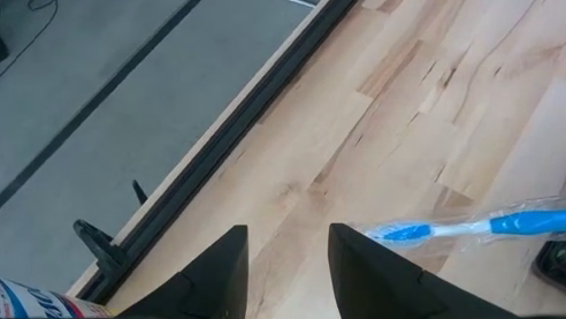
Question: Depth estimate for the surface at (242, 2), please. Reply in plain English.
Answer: The image puts the surface at (242, 2) at a depth of 1.97 metres.

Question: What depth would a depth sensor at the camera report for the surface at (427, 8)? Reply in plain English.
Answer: The depth at the surface at (427, 8) is 0.45 metres.

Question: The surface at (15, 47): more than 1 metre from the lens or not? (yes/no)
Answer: yes

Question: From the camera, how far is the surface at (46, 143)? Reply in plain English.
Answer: The range from the camera to the surface at (46, 143) is 1.78 metres.

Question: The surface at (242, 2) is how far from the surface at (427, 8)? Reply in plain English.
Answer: The segment joining the surface at (427, 8) and the surface at (242, 2) has a length of 1.70 metres.

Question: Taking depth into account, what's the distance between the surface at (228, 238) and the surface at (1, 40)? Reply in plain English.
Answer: distance from the surface at (228, 238) to the surface at (1, 40) is roughly 2.92 metres

